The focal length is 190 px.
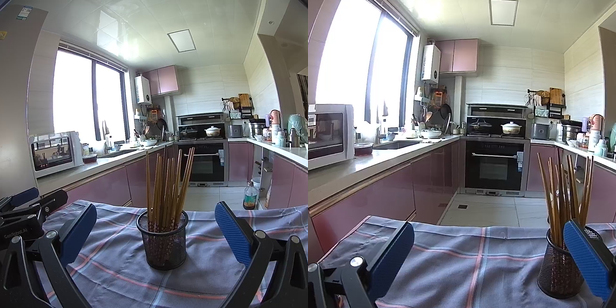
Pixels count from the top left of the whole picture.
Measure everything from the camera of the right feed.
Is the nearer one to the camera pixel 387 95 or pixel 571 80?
pixel 387 95

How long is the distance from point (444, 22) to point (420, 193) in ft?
6.80

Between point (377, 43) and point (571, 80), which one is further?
point (571, 80)

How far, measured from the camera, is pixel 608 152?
117.4 centimetres

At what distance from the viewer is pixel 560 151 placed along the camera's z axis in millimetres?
2021

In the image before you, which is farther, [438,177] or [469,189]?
[469,189]

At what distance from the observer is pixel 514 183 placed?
92.31 inches

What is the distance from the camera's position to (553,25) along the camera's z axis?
1671mm

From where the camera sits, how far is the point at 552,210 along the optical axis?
0.814 feet

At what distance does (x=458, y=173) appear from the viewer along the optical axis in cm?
243.1

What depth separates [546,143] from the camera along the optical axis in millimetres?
2137

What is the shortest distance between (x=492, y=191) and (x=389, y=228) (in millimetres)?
2145

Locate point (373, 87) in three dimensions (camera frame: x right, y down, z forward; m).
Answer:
(-0.888, -0.653, 1.594)

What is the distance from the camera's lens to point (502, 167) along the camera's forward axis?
2.34 metres

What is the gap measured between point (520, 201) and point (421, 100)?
178.3 cm

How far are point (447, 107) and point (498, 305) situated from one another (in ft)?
9.15

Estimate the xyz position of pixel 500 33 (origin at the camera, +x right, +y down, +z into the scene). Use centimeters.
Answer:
(46.7, -170.5, 214.8)
